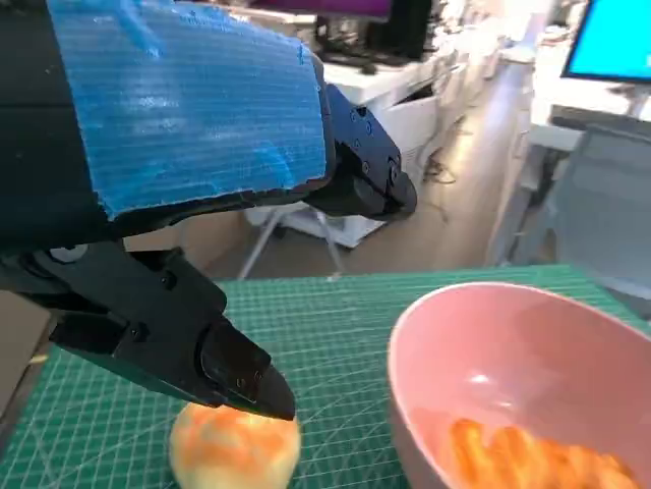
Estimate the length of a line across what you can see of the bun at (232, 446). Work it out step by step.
Actual size ≈ 7.5 cm
Opposite edges: (169, 446), (300, 446)
Size in the image = 300 − 169 = 131 px
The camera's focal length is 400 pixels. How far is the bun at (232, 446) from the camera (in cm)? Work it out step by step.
Depth = focal length × actual size ÷ size in the image = 400 × 7.5 ÷ 131 = 22.9 cm
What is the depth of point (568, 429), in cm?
28.0
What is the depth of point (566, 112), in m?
1.109
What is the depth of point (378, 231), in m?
1.892
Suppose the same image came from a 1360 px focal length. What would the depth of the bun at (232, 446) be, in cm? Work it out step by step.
Depth = focal length × actual size ÷ size in the image = 1360 × 7.5 ÷ 131 = 77.9 cm
